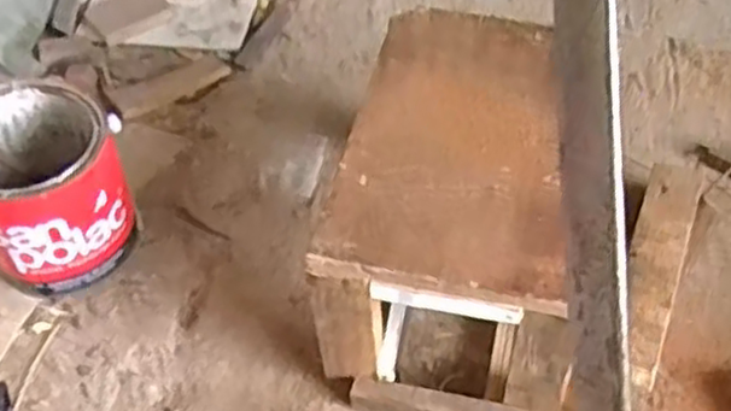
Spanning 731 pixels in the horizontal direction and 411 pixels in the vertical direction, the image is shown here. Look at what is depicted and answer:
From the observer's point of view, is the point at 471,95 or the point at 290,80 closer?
the point at 471,95

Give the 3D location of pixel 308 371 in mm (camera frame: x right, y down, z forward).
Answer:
(-56, 165, 861)

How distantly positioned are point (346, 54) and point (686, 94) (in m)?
0.451

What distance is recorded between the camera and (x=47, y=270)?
34.52 inches

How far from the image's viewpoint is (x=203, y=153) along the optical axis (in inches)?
41.33

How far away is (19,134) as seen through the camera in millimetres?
923

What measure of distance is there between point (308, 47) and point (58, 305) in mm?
459

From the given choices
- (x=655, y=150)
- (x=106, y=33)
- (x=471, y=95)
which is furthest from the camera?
(x=106, y=33)

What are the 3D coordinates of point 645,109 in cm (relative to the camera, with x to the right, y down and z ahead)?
(36.6, -12.6, 110.1)

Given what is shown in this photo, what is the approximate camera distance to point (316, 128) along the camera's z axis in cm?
106.7

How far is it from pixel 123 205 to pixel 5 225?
4.47 inches

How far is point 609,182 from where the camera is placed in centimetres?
20.5

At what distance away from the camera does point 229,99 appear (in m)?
1.098

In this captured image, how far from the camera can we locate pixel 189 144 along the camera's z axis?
1059 millimetres

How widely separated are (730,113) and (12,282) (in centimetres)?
85.8

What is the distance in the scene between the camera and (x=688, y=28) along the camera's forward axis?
1.202m

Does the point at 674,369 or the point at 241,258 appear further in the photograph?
the point at 241,258

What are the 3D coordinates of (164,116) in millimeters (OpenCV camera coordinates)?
(-244, -109, 1090)

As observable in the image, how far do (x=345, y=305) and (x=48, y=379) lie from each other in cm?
32.4

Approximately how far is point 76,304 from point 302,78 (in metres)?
0.395

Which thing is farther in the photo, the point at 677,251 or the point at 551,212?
the point at 677,251

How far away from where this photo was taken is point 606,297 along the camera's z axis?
212 mm

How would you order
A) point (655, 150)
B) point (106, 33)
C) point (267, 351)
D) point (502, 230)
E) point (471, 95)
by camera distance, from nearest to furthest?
point (502, 230) < point (471, 95) < point (267, 351) < point (655, 150) < point (106, 33)
